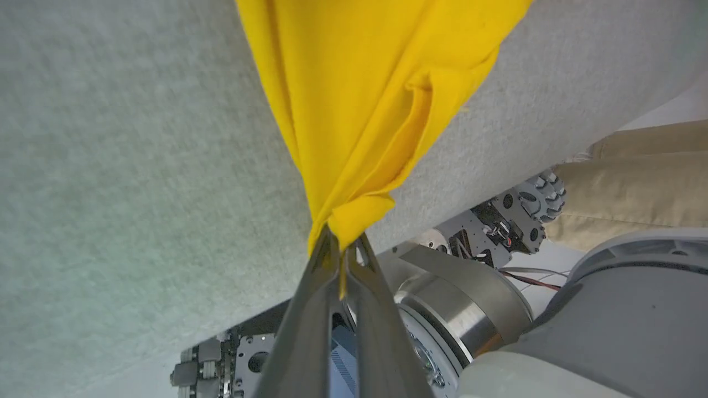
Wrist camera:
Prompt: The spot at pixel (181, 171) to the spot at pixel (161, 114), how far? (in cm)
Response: 1.4 centimetres.

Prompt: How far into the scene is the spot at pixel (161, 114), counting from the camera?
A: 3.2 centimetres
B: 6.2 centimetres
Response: B

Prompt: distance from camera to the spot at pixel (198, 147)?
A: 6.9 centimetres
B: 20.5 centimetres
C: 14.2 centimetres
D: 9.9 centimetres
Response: A

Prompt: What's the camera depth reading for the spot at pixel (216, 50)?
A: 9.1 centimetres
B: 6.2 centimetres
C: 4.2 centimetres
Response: B

